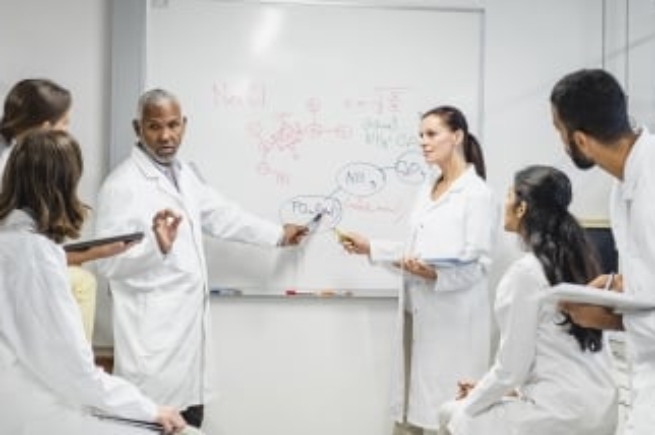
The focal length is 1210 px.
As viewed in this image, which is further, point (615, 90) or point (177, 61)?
point (177, 61)

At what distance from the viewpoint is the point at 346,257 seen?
4.47 m

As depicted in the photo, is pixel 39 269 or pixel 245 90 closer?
pixel 39 269

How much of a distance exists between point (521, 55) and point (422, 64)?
0.39m

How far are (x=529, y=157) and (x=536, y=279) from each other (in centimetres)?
153

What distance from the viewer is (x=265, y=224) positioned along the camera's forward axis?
4335 millimetres

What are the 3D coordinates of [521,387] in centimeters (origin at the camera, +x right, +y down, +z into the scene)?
(52, 45, 319)

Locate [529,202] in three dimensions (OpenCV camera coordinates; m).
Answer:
(0.54, -0.04, 3.20)

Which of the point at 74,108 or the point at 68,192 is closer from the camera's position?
the point at 68,192

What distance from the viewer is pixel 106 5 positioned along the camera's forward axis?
176 inches

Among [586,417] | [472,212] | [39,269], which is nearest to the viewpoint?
[39,269]

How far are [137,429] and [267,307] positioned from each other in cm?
176

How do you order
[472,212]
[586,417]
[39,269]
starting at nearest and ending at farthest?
1. [39,269]
2. [586,417]
3. [472,212]

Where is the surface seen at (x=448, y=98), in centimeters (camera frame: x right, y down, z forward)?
(45, -44, 451)

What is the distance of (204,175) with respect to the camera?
174 inches

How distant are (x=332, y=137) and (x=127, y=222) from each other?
0.87m

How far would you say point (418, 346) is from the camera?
13.4 feet

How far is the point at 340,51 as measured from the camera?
4483mm

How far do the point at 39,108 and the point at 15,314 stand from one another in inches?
32.0

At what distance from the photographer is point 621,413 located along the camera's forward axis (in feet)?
11.6

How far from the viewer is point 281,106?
4454mm

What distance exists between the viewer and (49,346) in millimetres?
2545

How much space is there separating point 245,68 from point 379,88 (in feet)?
1.61
